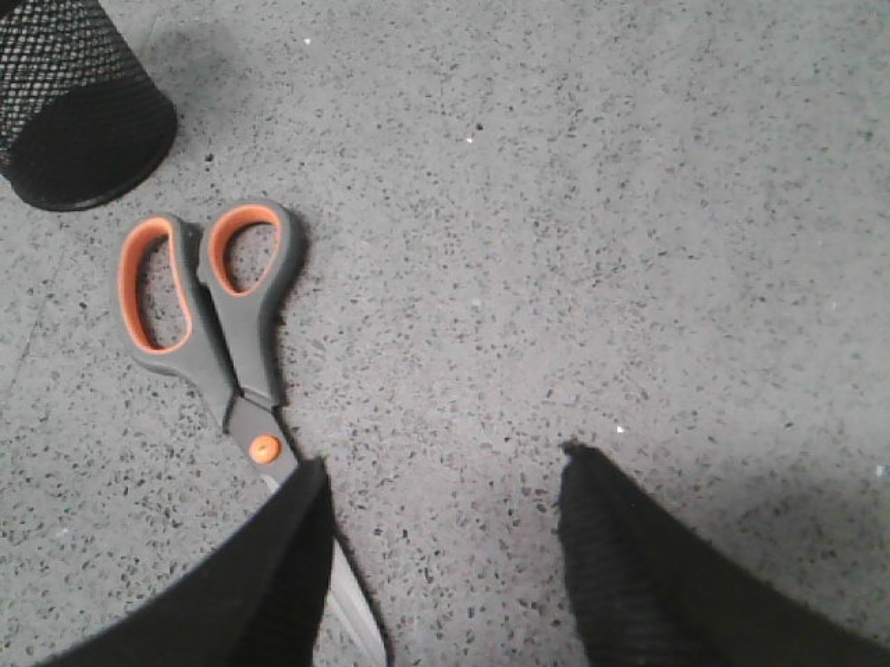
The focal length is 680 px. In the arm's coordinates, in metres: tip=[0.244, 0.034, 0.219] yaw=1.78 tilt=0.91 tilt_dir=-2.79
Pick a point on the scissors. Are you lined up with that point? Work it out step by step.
Scissors: at (224, 353)
Where the gripper would land if lowered straight down: (517, 599)
Gap right in the picture: about -0.101 m
Gap up in the picture: about 0.089 m
Picture right, in the arm's axes = (cos(yaw), sin(yaw)) = (cos(1.78), sin(1.78)) = (-0.208, 0.978)
Picture up, in the arm's axes = (-sin(yaw), cos(yaw)) = (-0.978, -0.208)
Move = gap right * picture right + gap up * picture up = -0.101 * (-0.208, 0.978) + 0.089 * (-0.978, -0.208) = (-0.066, -0.117) m
New position = tip + move = (0.244, 0.034) + (-0.066, -0.117) = (0.178, -0.083) m
Distance to move = sqrt((-0.066)^2 + (-0.117)^2) = 0.134 m
Lined up (within 0.02 m)? 0.134 >= 0.02, so no
